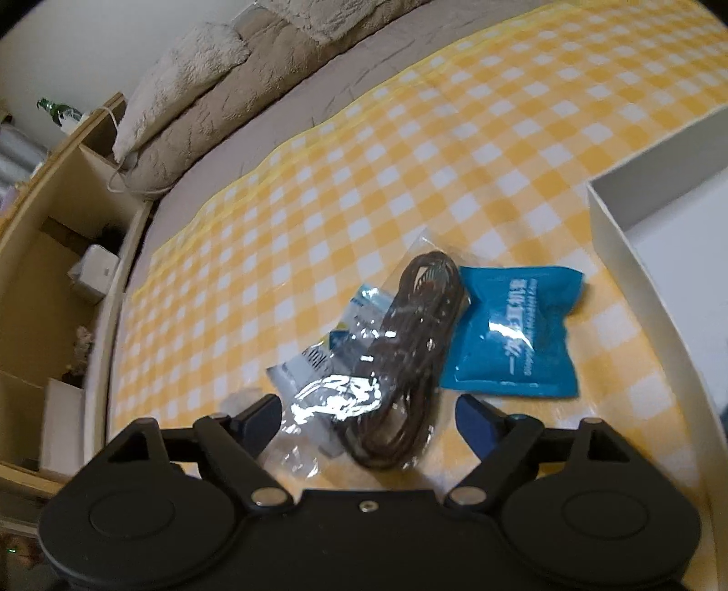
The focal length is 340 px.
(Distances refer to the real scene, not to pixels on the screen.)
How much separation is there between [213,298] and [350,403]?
8.82 inches

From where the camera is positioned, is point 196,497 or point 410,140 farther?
point 410,140

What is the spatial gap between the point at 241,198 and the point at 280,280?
0.589 ft

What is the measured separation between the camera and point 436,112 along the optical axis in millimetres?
264

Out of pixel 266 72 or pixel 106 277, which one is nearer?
pixel 266 72

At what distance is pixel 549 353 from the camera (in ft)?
0.447

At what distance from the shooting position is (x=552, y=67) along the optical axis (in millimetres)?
210

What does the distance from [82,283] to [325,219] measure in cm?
58.9

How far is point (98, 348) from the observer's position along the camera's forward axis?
0.442m

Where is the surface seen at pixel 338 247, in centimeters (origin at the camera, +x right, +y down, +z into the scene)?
(-2.7, -5.4, 26.3)

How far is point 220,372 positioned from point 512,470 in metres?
0.263

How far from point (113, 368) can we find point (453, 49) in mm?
641

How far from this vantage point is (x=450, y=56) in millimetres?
291

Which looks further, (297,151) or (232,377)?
(297,151)

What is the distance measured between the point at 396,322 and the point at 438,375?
0.120 ft

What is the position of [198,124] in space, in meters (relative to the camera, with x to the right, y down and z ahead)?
(-0.354, -0.389, 0.541)

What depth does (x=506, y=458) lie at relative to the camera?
0.069m

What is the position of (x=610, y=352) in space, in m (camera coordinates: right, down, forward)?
(0.111, 0.017, 0.129)

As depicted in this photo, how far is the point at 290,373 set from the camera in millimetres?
196

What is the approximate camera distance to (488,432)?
0.330 ft

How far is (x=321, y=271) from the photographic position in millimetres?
261

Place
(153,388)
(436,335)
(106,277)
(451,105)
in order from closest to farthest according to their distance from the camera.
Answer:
(436,335) → (451,105) → (153,388) → (106,277)

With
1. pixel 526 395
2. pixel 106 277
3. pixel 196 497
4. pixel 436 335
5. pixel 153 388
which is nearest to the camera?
pixel 196 497
